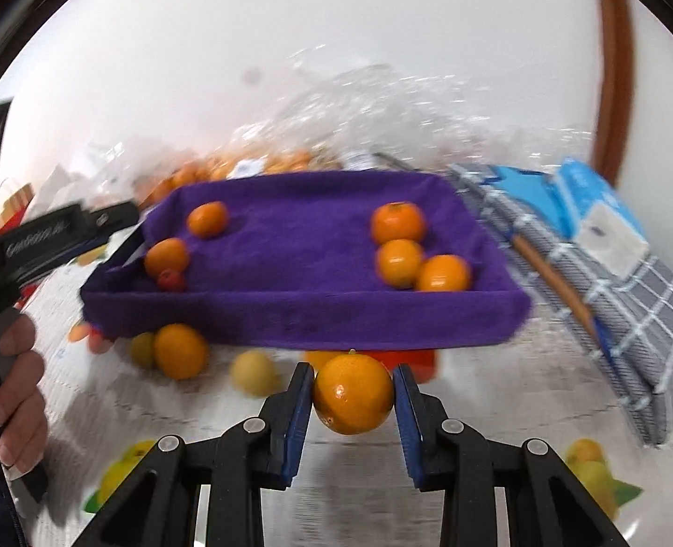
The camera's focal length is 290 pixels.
Looking at the purple towel-lined tray at pixel (301, 317) and the orange at pixel (352, 394), what sits nearer the lens is the orange.
The point at (584, 353) is at a depth of 14.4 centimeters.
The point at (590, 379) is at a depth of 12.8 centimeters.
Between the point at (142, 133) and the point at (151, 341), the more distant from the lens is the point at (142, 133).
The point at (129, 331) has a depth from the camera of 17.5 centimeters.
The z-distance from the camera to the point at (177, 329) is 15.3 centimeters.
